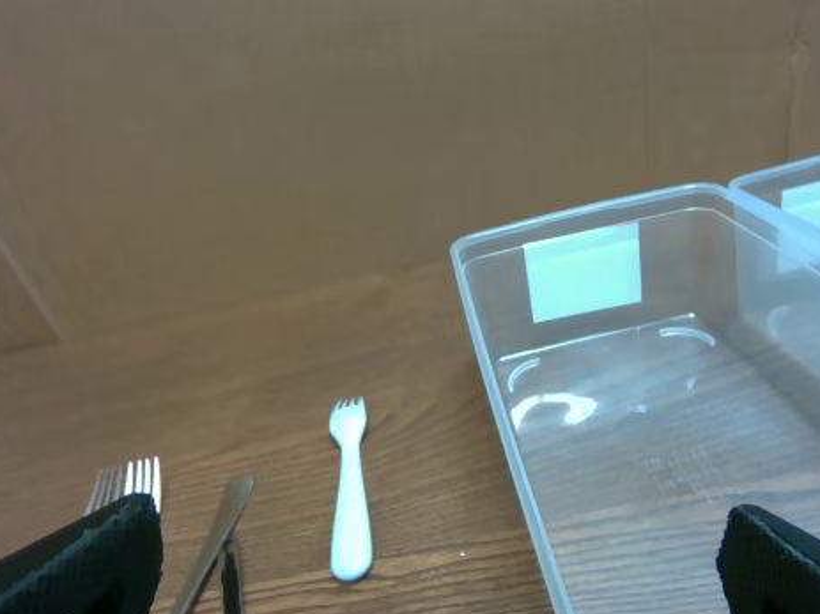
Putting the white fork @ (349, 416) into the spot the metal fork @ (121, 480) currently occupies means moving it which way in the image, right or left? left
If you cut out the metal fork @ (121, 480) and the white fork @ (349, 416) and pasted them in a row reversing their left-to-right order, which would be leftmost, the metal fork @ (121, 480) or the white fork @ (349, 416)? the white fork
